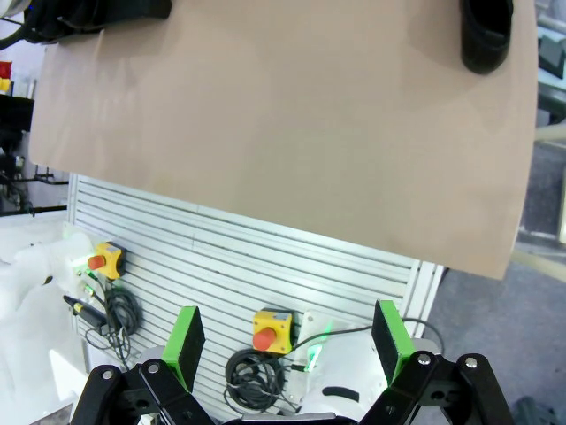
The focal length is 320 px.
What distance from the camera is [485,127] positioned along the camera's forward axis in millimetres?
384

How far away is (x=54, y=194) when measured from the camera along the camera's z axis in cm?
210.2

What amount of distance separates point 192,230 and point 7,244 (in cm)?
75.8

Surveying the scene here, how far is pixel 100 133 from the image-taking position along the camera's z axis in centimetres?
62.1

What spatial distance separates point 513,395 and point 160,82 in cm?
189.3

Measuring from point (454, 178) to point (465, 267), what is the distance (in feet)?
0.43

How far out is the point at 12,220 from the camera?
2.794ft

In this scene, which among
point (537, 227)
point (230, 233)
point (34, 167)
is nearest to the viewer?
point (230, 233)

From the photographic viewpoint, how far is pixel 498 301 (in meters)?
1.15

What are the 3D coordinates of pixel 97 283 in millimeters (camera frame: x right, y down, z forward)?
(-543, 190, 815)

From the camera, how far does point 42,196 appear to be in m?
2.19

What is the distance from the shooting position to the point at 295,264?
646 mm

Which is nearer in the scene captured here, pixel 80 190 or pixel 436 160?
pixel 436 160

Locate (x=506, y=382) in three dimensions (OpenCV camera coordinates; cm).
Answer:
(108.0, 79.5, 114.9)

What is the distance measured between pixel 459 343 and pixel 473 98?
1.23m

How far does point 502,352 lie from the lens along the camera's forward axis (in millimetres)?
1152

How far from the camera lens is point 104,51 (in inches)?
23.55

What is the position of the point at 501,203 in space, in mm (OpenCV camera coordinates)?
(313, -22, 389)

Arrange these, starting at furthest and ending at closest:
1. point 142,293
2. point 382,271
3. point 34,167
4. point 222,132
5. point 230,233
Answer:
point 34,167 → point 142,293 → point 230,233 → point 382,271 → point 222,132

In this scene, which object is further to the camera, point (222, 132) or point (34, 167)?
point (34, 167)

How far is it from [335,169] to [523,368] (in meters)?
1.49

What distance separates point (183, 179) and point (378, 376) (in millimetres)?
503
